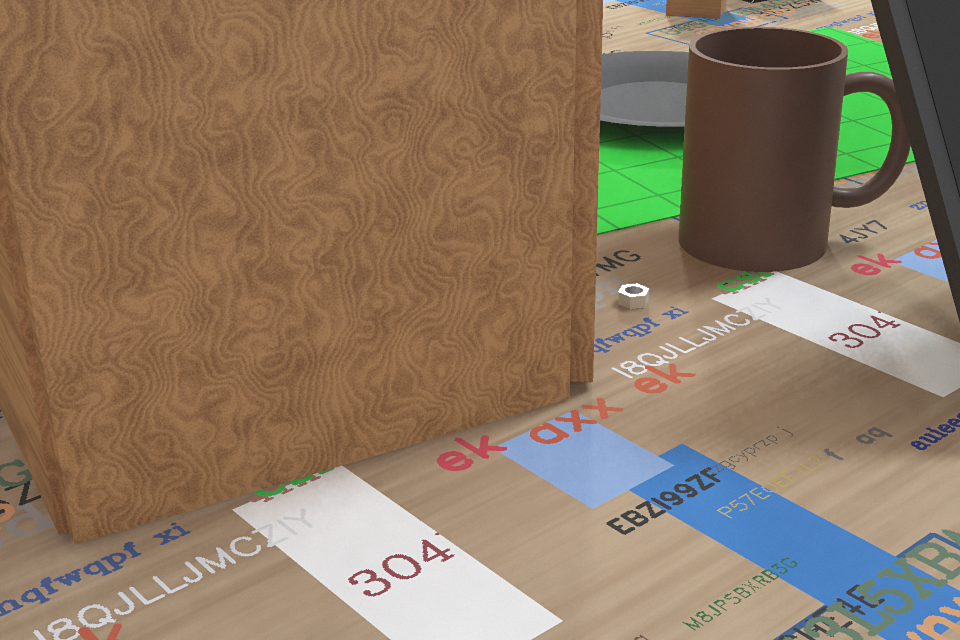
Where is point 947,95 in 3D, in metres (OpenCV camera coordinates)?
(0.177, -0.085, 0.522)

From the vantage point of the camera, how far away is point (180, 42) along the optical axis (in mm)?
425

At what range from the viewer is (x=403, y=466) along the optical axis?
520mm

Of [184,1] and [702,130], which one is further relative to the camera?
[702,130]

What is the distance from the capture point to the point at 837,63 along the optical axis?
63.7 cm

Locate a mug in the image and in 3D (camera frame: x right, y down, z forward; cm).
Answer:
(771,146), at (13.6, -8.1, 64.2)

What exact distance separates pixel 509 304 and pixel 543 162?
0.057 metres

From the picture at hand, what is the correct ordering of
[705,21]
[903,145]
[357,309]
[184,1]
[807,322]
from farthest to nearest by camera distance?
1. [705,21]
2. [903,145]
3. [807,322]
4. [357,309]
5. [184,1]

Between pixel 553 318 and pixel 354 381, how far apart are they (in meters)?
0.086

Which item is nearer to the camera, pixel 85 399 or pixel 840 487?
pixel 85 399

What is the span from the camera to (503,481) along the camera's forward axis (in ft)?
1.675

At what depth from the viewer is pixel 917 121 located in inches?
20.29

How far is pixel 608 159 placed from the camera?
0.813m

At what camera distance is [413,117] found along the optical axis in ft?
1.560

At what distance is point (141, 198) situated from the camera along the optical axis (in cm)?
43.9

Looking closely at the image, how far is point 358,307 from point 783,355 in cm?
20.3

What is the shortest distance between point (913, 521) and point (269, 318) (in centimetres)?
23.7

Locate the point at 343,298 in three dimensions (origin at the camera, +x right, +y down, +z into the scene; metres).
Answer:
(-0.049, -0.008, 0.491)
